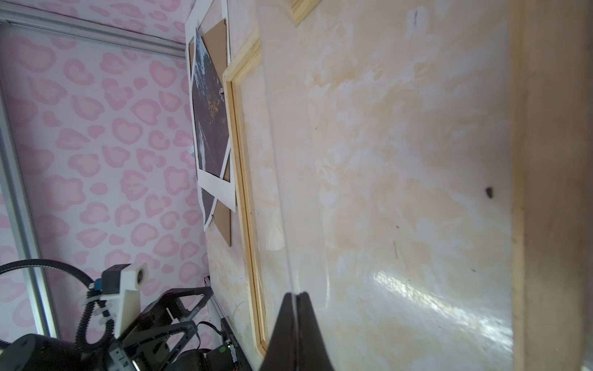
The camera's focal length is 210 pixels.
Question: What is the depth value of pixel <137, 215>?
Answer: 64.4 centimeters

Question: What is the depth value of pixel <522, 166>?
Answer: 9.2 centimeters

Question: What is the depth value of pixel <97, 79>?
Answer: 56.0 centimeters

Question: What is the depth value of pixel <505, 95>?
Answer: 9.4 centimeters

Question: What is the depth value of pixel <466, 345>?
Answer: 11.8 centimeters

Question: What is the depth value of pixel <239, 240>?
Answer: 41.7 centimeters

